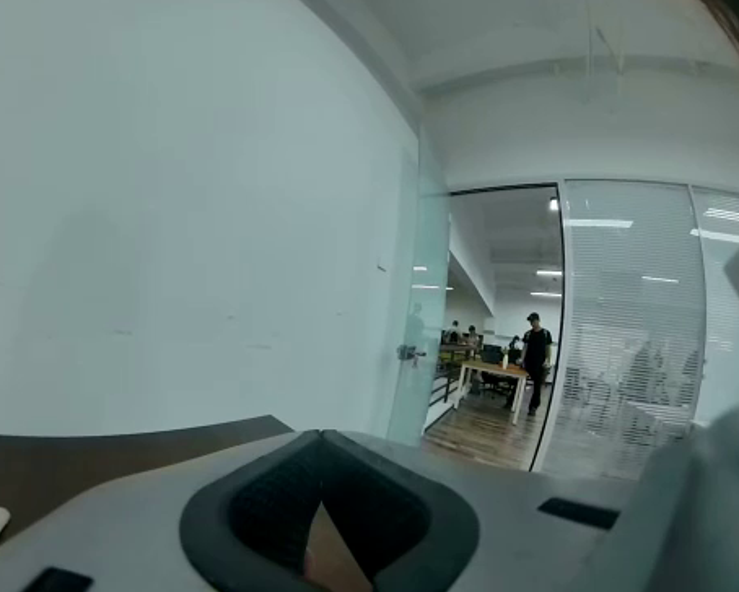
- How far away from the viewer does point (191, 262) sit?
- roughly 52.4 centimeters
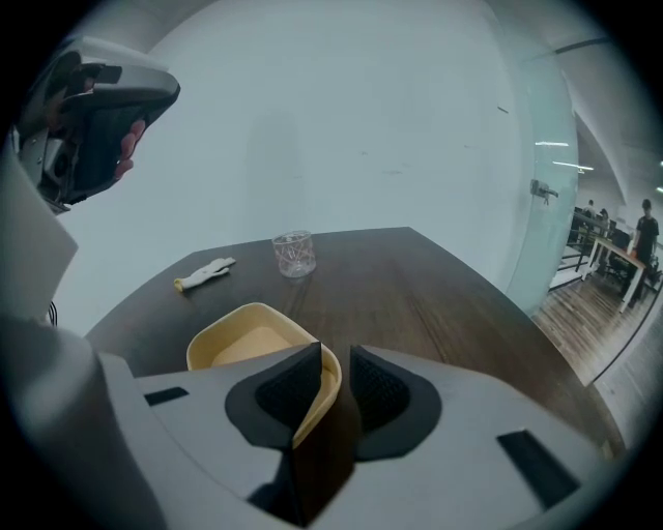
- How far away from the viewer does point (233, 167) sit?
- roughly 58.2 centimeters
